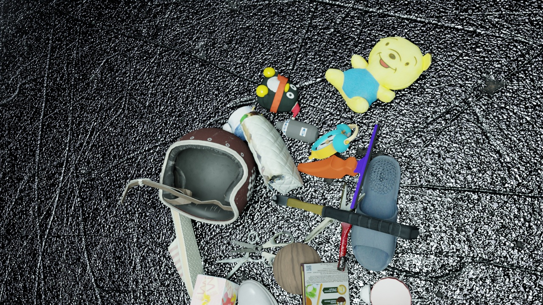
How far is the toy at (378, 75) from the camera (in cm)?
92.8
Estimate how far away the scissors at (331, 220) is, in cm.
89.0
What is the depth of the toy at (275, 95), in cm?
99.6
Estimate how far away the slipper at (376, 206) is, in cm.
87.0
